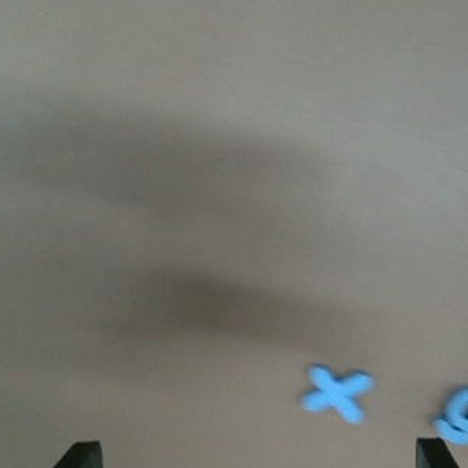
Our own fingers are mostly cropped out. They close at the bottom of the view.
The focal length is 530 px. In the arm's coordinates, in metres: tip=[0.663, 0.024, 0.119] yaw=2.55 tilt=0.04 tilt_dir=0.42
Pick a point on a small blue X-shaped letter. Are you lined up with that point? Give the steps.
Small blue X-shaped letter: pixel (334, 391)
Going straight down, the gripper lands at: (278, 328)
Gap right in the image ~ 0.030 m
Gap up in the image ~ -0.034 m
Image right, in the arm's axes = (cos(yaw), sin(yaw)) = (cos(2.55), sin(2.55)) = (-0.830, 0.558)
Image up, in the arm's axes = (-sin(yaw), cos(yaw)) = (-0.558, -0.830)
Move = gap right * image right + gap up * image up = 0.030 * (-0.830, 0.558) + (-0.034) * (-0.558, -0.830) = (-0.006, 0.045) m
New position = tip + move = (0.663, 0.024) + (-0.006, 0.045) = (0.657, 0.069) m
Length of the move = sqrt((-0.006)**2 + 0.045**2) = 0.045 m
Lined up (within 0.02 m)? 0.045 >= 0.02, so no
